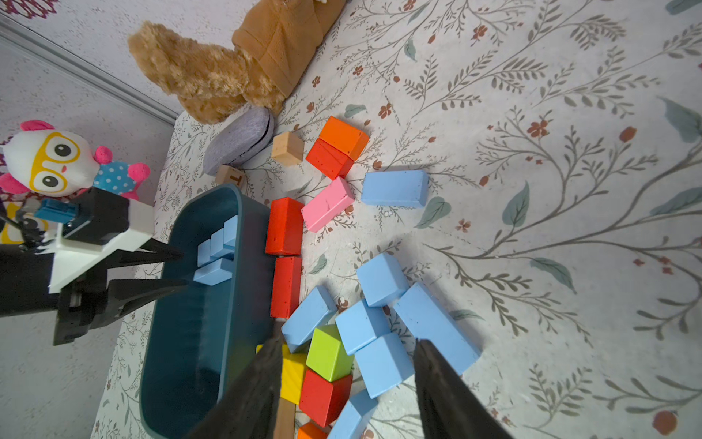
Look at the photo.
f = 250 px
With respect to the fingers, the blue block at (381, 276) is located on the right.
Counting only the direction the gripper points, the blue block at (381, 276) is ahead of the jaw tips by 3.7 inches.
The in-plane displacement between the gripper axis and the blue cube at (384, 360) amounts to 1.0 inches to the right and 3.2 inches down.
The green cube at (330, 361) lies to the gripper's left.
Looking down the gripper's axis, the fingertips are behind the blue cube at (384, 360) by 2.1 inches.
In the wrist camera image, the vertical offset of the green cube at (330, 361) from the gripper's pointing line is 4.1 inches down.
